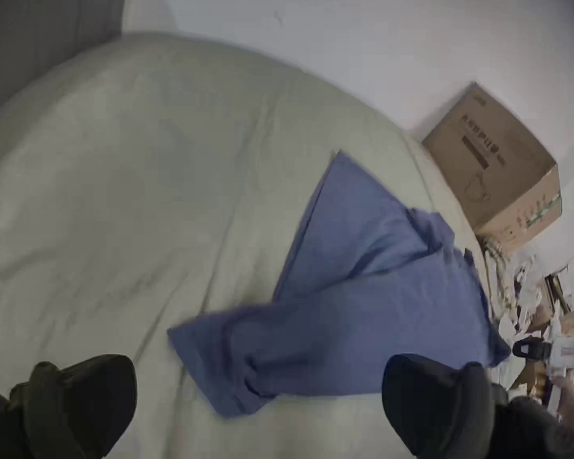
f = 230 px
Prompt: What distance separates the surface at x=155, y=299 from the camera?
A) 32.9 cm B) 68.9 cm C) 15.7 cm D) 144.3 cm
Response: C

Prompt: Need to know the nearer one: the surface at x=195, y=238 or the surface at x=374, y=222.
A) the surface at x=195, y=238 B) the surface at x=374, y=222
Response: A

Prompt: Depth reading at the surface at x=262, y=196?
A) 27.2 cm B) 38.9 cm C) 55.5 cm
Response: A

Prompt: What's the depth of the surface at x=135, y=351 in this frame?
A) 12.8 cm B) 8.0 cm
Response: A

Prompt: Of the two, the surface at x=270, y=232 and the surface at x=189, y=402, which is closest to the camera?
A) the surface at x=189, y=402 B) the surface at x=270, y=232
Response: A

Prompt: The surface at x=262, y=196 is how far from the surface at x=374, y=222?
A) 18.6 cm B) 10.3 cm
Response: A

